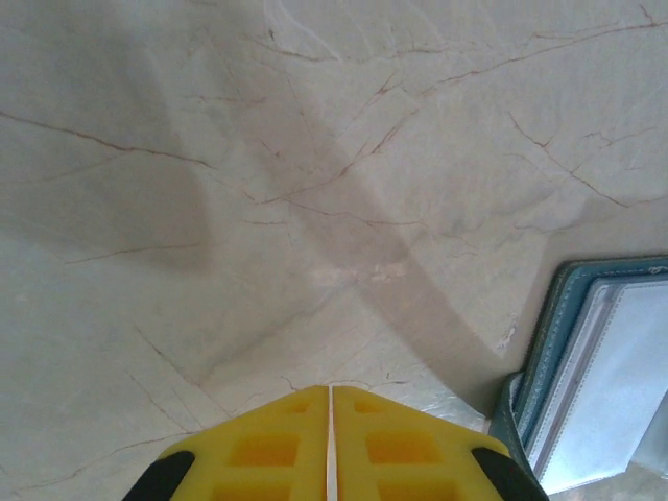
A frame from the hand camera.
1. what depth is pixel 334,289 at
I need it in cm. Answer in JSON.
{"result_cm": 10.0}
2. what depth is pixel 81,337 at
I need it in cm. Answer in JSON.
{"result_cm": 8.3}
3. what depth is pixel 354,400 at
I need it in cm. Answer in JSON.
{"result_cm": 8.1}
